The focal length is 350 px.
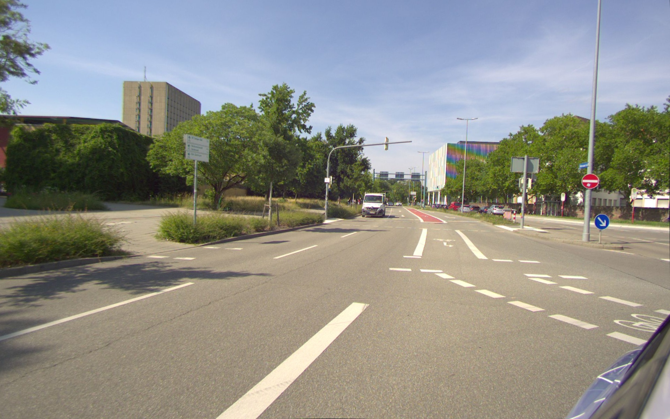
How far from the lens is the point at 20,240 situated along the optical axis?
21.7 feet

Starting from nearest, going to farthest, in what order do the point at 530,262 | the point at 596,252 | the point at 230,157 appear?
1. the point at 530,262
2. the point at 596,252
3. the point at 230,157

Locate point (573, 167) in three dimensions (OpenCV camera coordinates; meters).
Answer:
(38.06, -5.77, 54.28)

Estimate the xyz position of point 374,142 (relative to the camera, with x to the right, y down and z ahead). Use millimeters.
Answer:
(3131, -4322, 24731)

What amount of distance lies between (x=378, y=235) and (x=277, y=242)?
4.96 metres

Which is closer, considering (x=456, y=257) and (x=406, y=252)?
(x=456, y=257)

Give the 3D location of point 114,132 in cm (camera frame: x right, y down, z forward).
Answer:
(-1707, -551, 2738)

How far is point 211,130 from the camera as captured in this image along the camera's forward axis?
77.8 feet

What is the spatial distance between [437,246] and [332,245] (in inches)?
142

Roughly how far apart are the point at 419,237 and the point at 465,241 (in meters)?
2.02

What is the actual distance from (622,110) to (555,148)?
1616 cm

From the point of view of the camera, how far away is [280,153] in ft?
52.7

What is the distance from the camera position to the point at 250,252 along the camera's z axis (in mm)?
9693

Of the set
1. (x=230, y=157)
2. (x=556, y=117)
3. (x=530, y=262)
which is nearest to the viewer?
(x=530, y=262)

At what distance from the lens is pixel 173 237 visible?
1122 centimetres

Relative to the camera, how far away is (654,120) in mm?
47836

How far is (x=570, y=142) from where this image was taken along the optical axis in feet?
196

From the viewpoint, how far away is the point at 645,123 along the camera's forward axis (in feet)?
156

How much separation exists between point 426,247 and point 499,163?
7155 centimetres

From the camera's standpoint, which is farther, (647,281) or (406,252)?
(406,252)

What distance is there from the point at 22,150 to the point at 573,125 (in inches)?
2948

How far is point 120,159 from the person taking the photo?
1078 inches

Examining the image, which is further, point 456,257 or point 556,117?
point 556,117
